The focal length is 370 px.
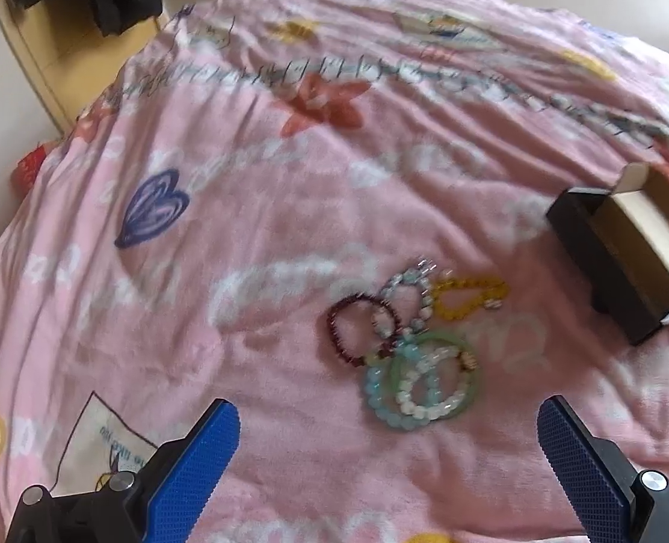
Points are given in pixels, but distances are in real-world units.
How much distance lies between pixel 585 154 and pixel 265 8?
78.8 centimetres

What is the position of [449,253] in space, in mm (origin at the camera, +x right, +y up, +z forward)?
(108, 18, 336)

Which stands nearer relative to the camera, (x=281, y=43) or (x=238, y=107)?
(x=238, y=107)

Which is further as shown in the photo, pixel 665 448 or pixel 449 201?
pixel 449 201

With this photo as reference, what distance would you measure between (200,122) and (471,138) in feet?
1.25

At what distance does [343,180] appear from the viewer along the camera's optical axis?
393 mm

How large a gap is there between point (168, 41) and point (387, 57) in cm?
59.0

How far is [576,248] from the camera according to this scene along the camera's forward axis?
273 mm

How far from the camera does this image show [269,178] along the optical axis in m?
0.41

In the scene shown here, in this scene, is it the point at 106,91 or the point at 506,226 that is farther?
the point at 106,91

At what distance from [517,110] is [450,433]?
413 mm

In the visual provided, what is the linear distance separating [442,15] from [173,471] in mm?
816

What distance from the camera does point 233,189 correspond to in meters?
0.41

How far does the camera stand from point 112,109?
1.982ft

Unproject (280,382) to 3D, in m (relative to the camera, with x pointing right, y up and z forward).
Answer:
(-0.047, -0.091, 0.296)

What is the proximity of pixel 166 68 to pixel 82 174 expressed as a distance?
270 millimetres

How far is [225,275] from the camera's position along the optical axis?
348mm

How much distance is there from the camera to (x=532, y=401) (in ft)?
0.83

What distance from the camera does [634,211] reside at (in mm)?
303

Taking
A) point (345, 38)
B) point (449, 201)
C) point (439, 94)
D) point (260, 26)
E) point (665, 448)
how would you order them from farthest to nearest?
point (260, 26) > point (345, 38) > point (439, 94) > point (449, 201) > point (665, 448)

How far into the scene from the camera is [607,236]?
31.9 cm

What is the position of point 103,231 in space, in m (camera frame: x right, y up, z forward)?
(-0.312, 0.059, 0.426)

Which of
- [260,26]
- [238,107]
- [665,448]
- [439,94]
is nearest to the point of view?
[665,448]
